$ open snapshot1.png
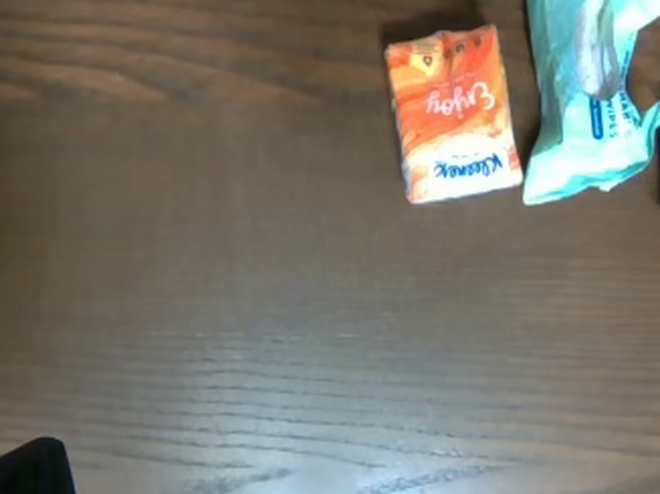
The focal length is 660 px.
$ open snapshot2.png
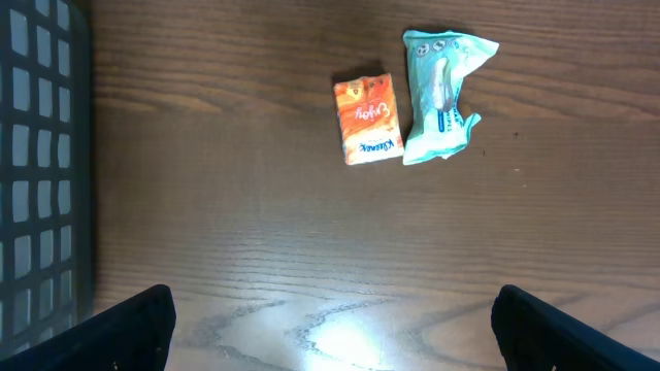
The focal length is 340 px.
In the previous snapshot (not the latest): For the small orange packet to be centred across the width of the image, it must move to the left.
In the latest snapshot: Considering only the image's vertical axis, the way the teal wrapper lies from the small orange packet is up.
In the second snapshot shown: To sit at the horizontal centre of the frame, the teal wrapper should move left.
